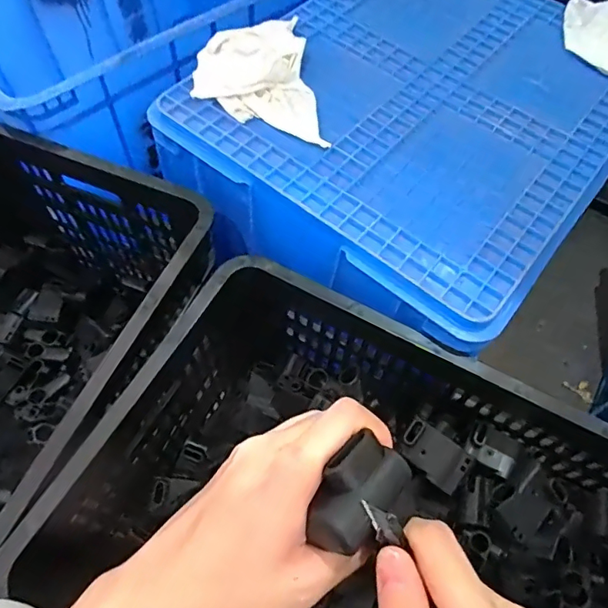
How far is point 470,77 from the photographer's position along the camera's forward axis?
24.48 inches

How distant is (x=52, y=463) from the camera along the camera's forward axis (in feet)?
1.363

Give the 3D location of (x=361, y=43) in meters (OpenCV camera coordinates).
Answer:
(0.074, -0.334, 0.642)

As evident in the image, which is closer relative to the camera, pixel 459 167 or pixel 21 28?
pixel 459 167

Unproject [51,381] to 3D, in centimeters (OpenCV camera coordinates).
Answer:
(-35.2, 10.8, 71.7)

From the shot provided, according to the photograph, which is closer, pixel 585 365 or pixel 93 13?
pixel 585 365

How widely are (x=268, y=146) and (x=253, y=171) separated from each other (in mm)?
39

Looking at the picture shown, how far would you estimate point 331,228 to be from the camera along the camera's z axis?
1.672 feet

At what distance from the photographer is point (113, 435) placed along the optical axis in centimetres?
43.7

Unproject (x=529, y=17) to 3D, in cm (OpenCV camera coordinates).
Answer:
(30.7, -39.1, 67.7)

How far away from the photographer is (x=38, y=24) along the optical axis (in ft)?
3.029

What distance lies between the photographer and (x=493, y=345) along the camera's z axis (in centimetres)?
81.7

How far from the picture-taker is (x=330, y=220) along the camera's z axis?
1.665 ft

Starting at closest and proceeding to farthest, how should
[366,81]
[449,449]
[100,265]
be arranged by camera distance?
[449,449] → [366,81] → [100,265]

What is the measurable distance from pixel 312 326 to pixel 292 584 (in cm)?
38.2

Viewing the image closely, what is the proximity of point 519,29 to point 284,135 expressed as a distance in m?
0.373

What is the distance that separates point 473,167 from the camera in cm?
55.3

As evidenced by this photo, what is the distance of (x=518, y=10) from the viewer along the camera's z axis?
68.5 cm

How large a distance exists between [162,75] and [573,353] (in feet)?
2.467

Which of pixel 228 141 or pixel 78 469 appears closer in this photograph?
pixel 78 469

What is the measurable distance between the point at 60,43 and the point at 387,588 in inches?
43.25

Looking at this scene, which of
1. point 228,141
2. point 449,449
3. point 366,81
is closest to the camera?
point 449,449

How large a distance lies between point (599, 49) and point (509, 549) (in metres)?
0.608
